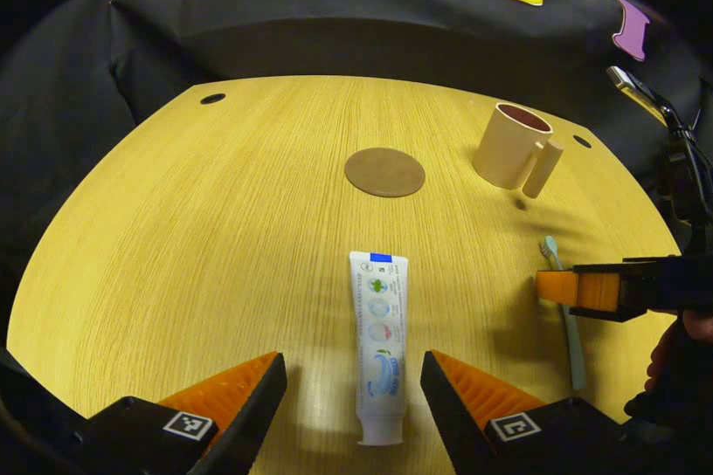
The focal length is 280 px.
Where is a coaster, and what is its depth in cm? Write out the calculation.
Location: (384, 172)
Edge pixels: (344, 172), (425, 172)
Size in pixels = 425 - 344 = 81 px
Real size ≈ 9.3 cm
Depth = focal length × real size / size in pixels = 280 × 9.3 / 81 = 32.1 cm
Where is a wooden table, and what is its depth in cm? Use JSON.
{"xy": [197, 259], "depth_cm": 22.4}
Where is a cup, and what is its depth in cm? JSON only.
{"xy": [509, 156], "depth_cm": 26.4}
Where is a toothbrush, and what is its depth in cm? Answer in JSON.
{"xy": [571, 347], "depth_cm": 18.9}
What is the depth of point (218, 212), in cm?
25.6
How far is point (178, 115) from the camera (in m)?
0.374
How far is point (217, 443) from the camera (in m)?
0.060
